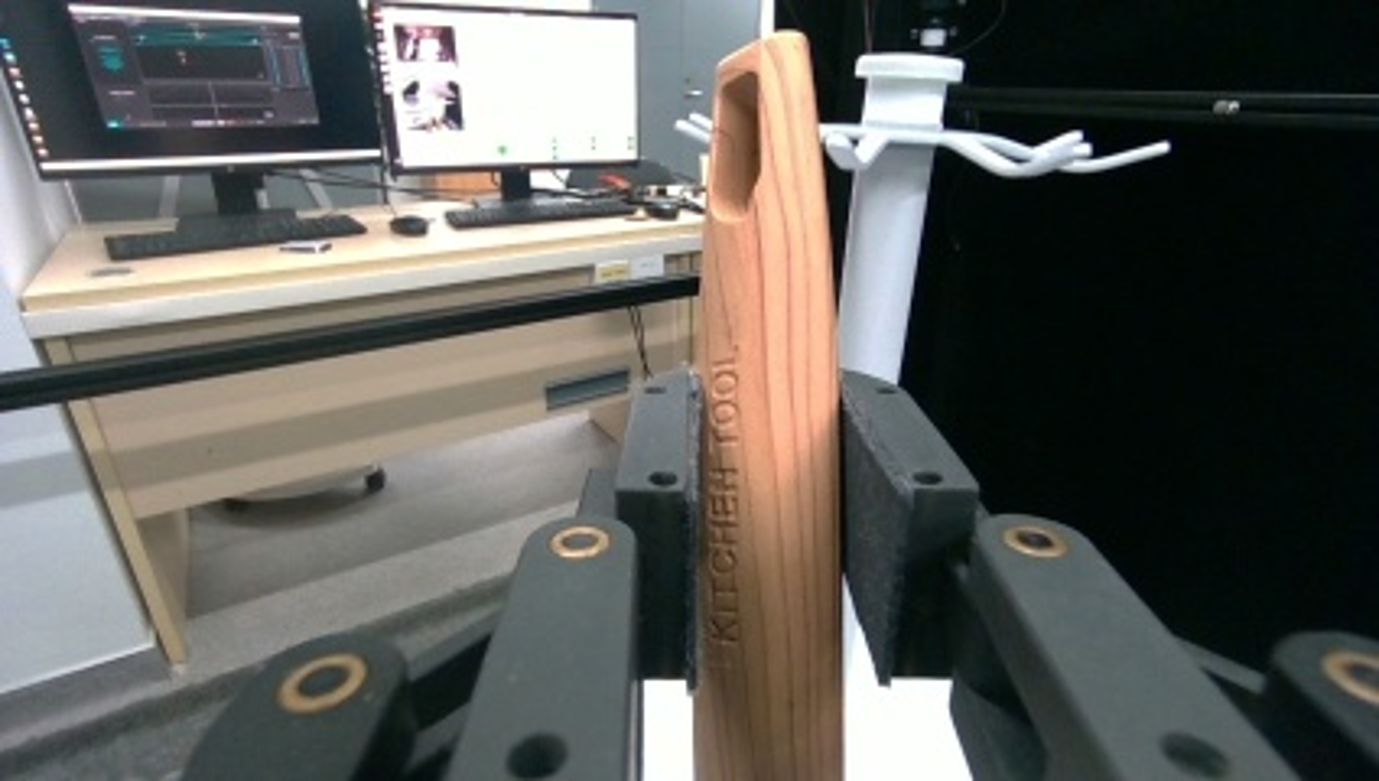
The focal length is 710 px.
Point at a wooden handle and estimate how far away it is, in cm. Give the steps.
Pixel: (769, 694)
Edges: (707, 406), (837, 406)
Span in the image = 837 - 707 = 130 px
Physical span ≈ 1.7 cm
Depth = focal length × physical span / span in the image = 710 × 1.7 / 130 = 9.3 cm
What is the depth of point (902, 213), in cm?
17.9
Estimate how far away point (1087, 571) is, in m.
0.064
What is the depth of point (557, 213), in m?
1.636
